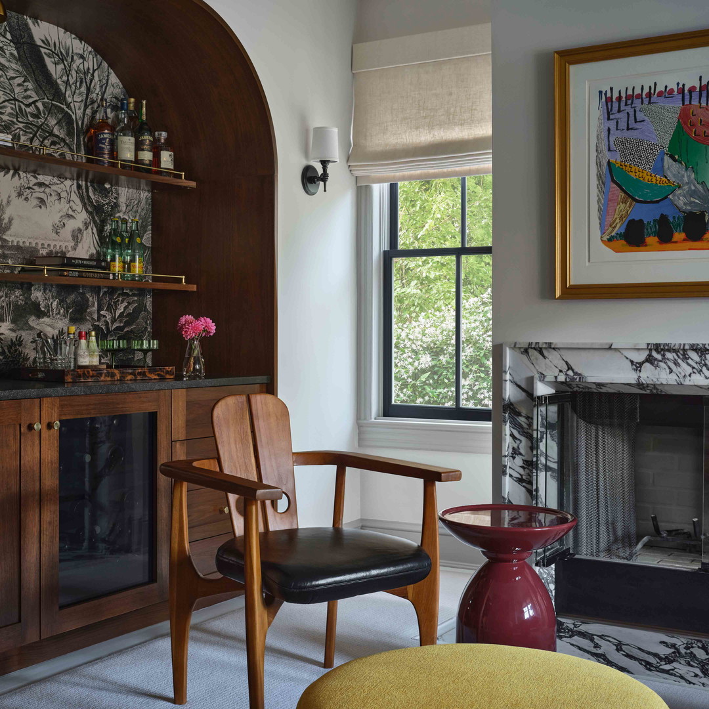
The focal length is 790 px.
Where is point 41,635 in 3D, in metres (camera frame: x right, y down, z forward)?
(-1.00, 0.89, 2.51)

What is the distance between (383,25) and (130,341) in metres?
2.10

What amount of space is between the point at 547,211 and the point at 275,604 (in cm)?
158

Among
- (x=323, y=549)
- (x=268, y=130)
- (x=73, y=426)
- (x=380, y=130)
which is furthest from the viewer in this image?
(x=380, y=130)

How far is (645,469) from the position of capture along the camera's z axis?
2.77 metres

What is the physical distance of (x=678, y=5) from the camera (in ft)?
8.34

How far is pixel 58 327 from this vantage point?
329 centimetres

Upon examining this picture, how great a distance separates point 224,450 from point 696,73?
191 cm

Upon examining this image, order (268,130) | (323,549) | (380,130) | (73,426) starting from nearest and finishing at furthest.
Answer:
(323,549) < (73,426) < (268,130) < (380,130)

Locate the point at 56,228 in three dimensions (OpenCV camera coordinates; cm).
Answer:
(-124, -53, 329)

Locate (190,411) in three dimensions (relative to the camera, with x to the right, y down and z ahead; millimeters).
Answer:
(-635, 219, 3047)

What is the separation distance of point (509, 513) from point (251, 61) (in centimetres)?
219

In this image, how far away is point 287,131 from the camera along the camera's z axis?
3570 mm

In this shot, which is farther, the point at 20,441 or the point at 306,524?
the point at 306,524

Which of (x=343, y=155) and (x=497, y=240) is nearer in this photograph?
(x=497, y=240)

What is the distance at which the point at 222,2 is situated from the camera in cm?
321

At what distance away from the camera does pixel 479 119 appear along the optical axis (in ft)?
12.6

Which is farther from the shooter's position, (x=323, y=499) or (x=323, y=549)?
(x=323, y=499)

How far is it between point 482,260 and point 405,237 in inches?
17.9

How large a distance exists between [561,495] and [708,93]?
1.43 meters

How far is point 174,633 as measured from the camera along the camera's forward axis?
2.37 metres

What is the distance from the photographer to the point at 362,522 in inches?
168

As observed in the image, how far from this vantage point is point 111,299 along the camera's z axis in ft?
11.7
